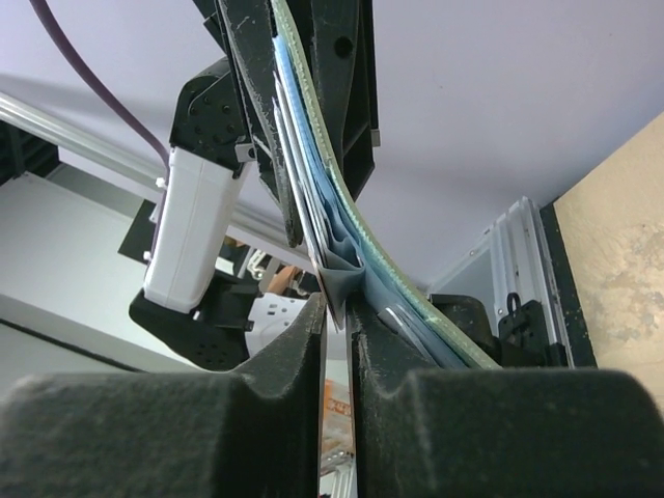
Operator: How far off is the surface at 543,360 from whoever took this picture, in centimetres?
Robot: 46.2
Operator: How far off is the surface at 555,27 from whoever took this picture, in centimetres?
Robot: 46.6
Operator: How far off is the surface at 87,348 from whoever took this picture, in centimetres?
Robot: 271.5
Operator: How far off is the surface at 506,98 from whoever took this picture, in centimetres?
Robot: 53.6
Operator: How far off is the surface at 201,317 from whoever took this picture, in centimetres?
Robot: 41.9
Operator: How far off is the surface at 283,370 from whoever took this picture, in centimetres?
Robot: 7.7
